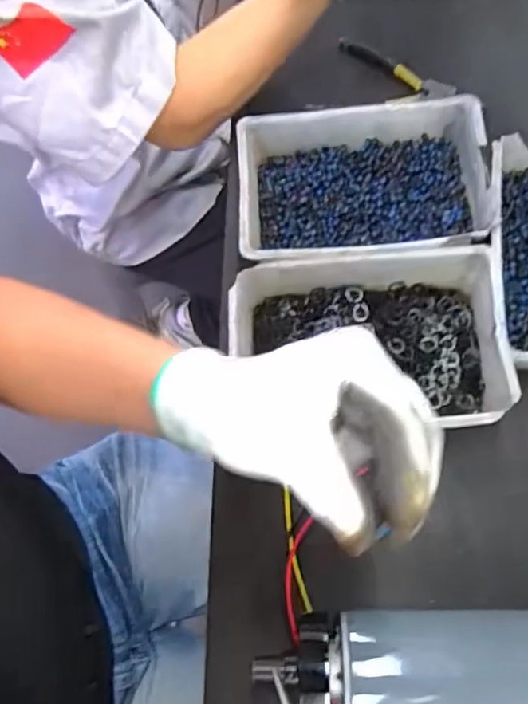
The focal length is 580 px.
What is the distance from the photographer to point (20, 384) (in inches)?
15.11

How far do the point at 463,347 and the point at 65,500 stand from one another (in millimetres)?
399

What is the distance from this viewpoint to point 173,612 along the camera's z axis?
0.584 metres

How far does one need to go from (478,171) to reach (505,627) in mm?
352

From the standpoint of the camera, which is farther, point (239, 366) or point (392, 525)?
point (239, 366)

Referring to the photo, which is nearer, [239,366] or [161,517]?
[239,366]

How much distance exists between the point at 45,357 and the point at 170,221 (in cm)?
45.0

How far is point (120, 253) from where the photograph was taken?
77.6 cm

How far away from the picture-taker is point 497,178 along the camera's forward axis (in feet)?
1.579

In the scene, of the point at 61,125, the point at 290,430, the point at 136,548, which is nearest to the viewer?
the point at 290,430

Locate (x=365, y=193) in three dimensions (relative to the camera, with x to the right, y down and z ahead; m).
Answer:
(0.091, -0.137, 0.521)

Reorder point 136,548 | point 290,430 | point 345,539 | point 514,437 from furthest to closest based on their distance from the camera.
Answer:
point 136,548, point 514,437, point 290,430, point 345,539

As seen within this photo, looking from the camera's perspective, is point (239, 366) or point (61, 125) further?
point (61, 125)

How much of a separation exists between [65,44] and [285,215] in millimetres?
211

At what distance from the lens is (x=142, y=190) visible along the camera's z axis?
67.5cm

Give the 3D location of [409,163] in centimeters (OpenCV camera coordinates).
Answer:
(13.1, -16.6, 52.8)

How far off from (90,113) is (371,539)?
427mm

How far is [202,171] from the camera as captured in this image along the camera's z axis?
0.755 m

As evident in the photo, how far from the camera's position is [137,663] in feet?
1.745

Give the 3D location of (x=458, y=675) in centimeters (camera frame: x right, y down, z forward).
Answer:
(11.7, 19.5, 32.7)

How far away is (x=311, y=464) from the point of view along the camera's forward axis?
0.248 metres

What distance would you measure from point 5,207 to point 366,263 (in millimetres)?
1609

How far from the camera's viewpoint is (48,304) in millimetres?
388
